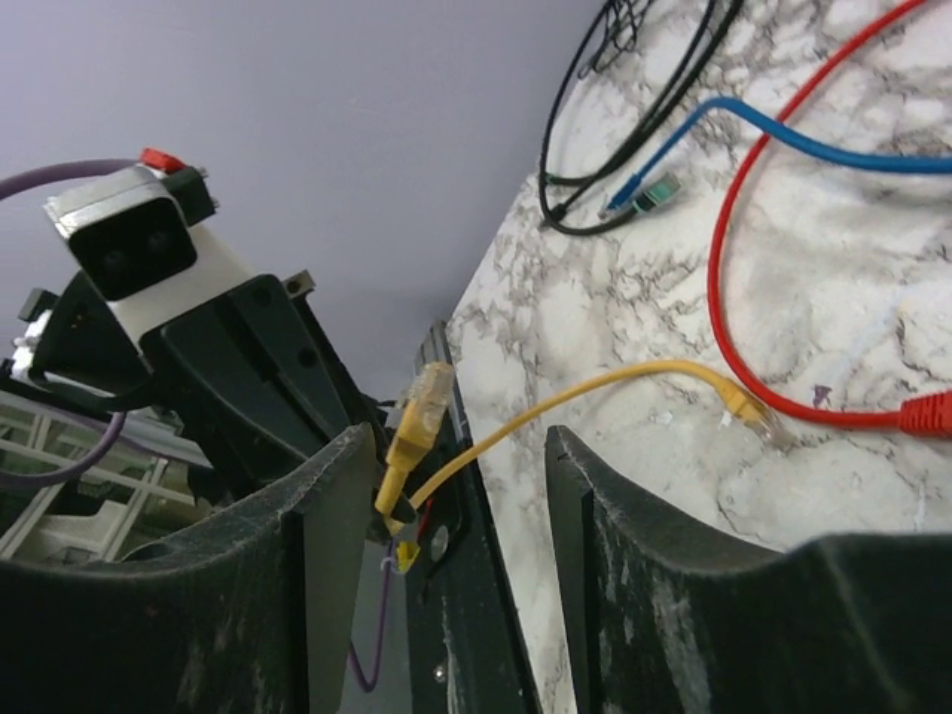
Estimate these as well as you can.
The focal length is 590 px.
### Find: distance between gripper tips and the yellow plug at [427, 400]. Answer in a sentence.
The gap between the jaw tips and the yellow plug at [427, 400] is about 1.3 cm.

